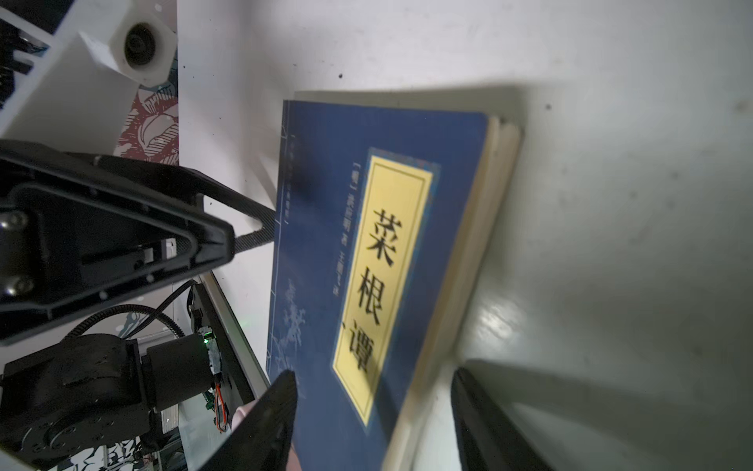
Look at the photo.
[request] What is the projected distance from the fingertips to the blue cover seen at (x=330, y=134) along the approach direction, in centimeters? Leave out the unit.
[reply] 5.9
[request] How far should the end effector advance along its axis to be level with the shelved navy book, in centimeters? Leave out the unit.
[reply] 2.7
[request] Which way must you shift to be aligned with the blue cover: left or right?
[reply] left
[request] My fingers vs the shelved navy book: how far apart, left to right, in centimeters? Leave out the unit. Use signs: + is right.
[reply] +0.8
[request] What vertical offset, in the gripper frame, lies between the shelved navy book and the gripper's approach axis, in centimeters? Leave out the unit. Count up as positive.
[reply] +6.1
[request] Relative to the claw's center line in the wrist camera, how far up or down is the blue cover, in centimeters? Leave out the unit. Count up as positive.
[reply] +7.1
